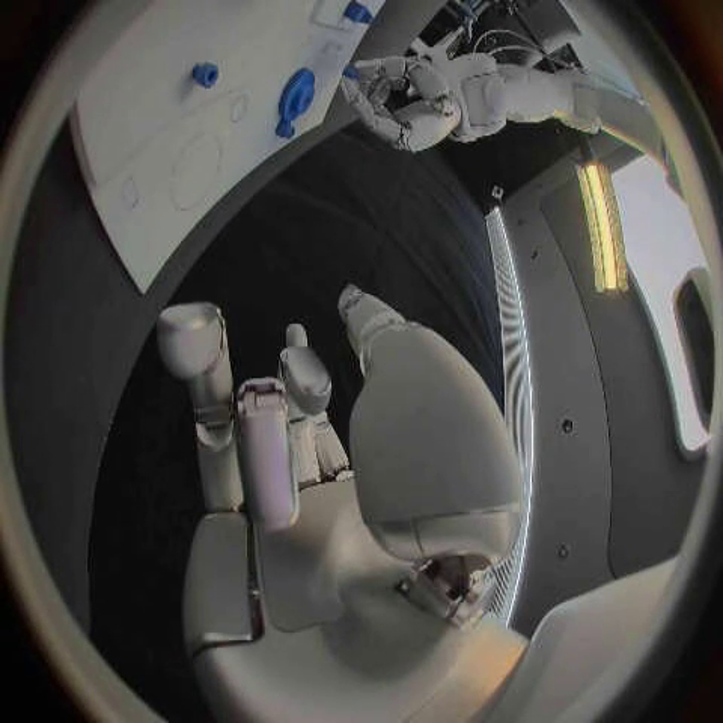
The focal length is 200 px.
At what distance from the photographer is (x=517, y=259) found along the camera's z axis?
2035 mm

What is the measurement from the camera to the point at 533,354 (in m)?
1.554

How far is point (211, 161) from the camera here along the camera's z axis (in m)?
0.132

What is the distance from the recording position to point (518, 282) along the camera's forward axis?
1.943 meters
